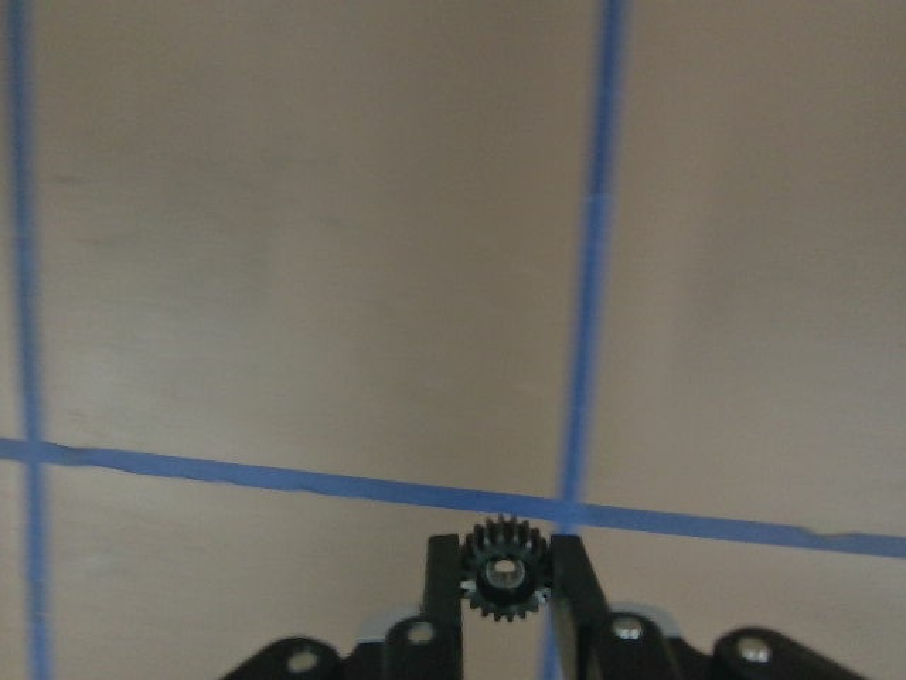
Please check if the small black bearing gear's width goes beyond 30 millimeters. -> no
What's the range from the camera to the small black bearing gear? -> about 143 millimeters
